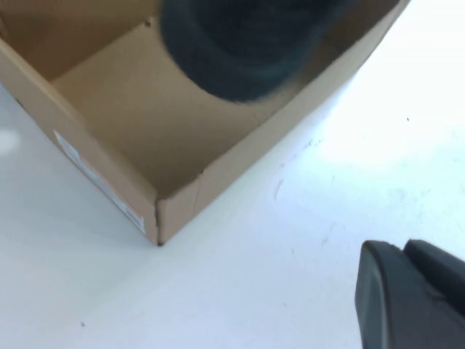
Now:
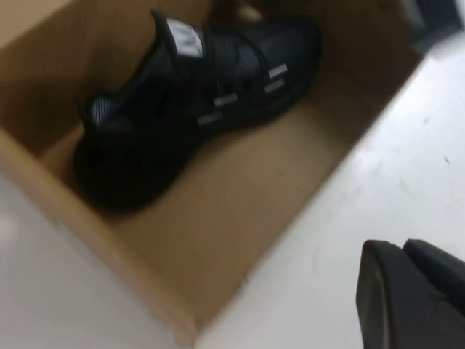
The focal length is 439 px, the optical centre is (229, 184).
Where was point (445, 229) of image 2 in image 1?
[399, 175]
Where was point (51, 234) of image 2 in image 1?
[50, 148]
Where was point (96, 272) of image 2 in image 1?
[87, 182]
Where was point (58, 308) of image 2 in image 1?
[52, 209]
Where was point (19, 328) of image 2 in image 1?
[17, 221]
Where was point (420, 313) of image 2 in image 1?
on the gripper
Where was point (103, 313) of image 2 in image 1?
[90, 216]
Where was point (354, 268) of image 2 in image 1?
[313, 200]
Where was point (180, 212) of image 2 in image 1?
[163, 139]
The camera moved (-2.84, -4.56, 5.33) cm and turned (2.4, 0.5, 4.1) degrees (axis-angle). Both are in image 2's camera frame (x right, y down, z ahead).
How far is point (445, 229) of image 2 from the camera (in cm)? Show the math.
In image 1: (399, 175)
Lens distortion: small
Without the rotation = (399, 175) rotated by (-2.4, -0.5, -4.1) degrees = (394, 181)
Shift in x = 394 - 445 = -51 px
Pixels from centre = 394 - 229 = 165 px
Depth = (focal length × move right - pixels from centre × move ahead) / shift = (439 × (-2.84) - 165 × 5.33) / (-51) = (-1246.76 - 879.45) / (-51) = -2126.21 / (-51) = 41.7 cm
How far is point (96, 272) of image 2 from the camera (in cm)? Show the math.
In image 1: (87, 182)
Lens distortion: small
Without the rotation = (87, 182) rotated by (-2.4, -0.5, -4.1) degrees = (83, 211)
Shift in y = 211 - 272 = -61 px
Pixels from centre = 211 - 184 = 27 px
Depth = (focal length × move down - pixels from centre × move ahead) / shift = (439 × (-4.56) - 27 × 5.33) / (-61) = (-2001.84 - 143.91) / (-61) = -2145.75 / (-61) = 35.2 cm
